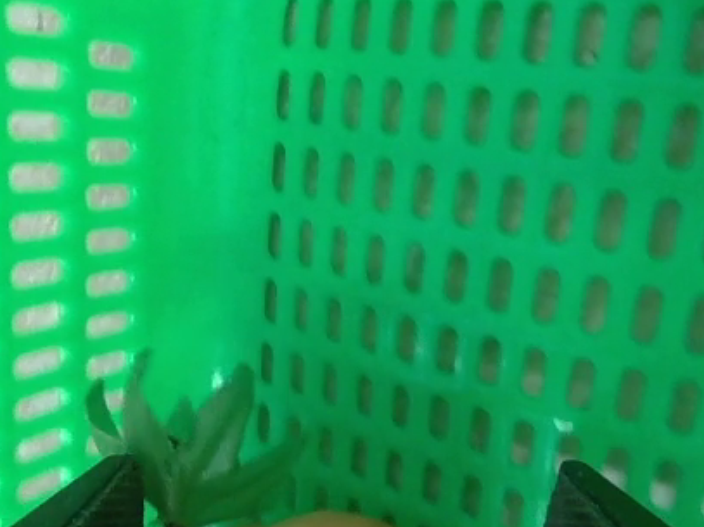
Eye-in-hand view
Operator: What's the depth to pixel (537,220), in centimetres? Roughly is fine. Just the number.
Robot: 10
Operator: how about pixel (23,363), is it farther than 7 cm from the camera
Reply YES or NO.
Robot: YES
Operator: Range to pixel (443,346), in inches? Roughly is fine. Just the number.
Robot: 4
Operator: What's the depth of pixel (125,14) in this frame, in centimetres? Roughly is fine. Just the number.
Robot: 10
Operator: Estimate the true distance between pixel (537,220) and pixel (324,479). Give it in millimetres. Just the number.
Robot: 59
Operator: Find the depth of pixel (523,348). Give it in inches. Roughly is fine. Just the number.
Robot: 4
